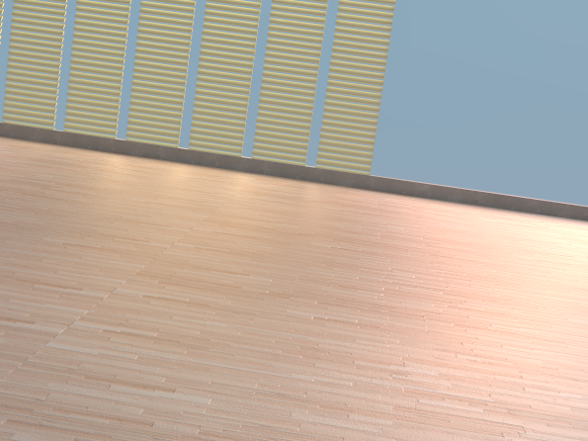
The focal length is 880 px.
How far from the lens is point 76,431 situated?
227cm

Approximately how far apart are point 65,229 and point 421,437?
276 centimetres

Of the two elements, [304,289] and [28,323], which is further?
[304,289]

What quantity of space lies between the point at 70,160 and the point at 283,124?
2.10 meters

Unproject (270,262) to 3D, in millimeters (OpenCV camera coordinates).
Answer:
(-125, 221, 4622)

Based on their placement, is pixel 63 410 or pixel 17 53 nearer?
pixel 63 410

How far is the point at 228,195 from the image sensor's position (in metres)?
6.87

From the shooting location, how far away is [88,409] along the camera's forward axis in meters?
2.42

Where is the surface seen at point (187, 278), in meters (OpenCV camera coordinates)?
(-0.49, 0.27, 4.04)

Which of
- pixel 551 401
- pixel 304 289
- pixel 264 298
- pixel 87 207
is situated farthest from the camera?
pixel 87 207

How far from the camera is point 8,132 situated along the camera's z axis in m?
8.77

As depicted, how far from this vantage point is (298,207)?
266 inches

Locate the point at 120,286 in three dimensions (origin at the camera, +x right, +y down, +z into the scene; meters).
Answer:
(-0.74, 0.28, 3.74)

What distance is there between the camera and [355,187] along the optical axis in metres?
8.57

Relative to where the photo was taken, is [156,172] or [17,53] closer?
[156,172]

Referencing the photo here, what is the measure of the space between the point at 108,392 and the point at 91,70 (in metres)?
6.56

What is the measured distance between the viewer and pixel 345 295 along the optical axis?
4.13 metres

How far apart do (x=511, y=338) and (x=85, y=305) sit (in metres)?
1.78

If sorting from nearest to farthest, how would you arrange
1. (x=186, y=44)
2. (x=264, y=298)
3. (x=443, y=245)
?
(x=264, y=298), (x=443, y=245), (x=186, y=44)

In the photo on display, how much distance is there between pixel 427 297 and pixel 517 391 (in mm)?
1267

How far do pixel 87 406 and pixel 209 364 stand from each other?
1.85 ft

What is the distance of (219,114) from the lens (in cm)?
860

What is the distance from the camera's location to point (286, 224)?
19.2ft
